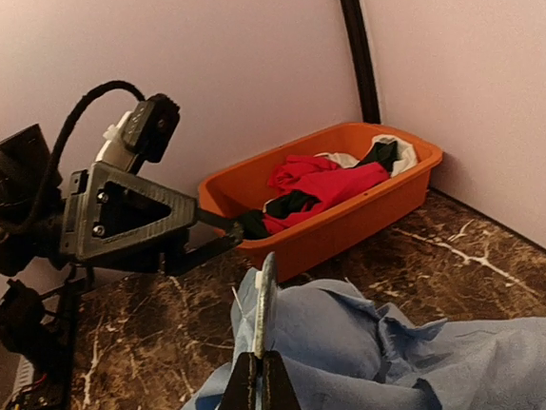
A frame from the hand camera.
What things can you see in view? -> Robot arm, grippers, orange bin, red, dark and white cloth, light blue cloth
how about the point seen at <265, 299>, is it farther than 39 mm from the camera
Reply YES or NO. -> YES
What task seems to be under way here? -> The robot seems to be sorting or putting away pieces of cloth.
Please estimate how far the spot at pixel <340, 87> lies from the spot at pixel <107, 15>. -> 491 mm
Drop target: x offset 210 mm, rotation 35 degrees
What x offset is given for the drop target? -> 210 mm
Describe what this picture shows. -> A robot arm with a dark gripper is beside an orange bin of red, dark and white cloth, with a crumpled light blue cloth on a dark marbled surface in front.
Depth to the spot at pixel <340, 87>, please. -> 672 mm
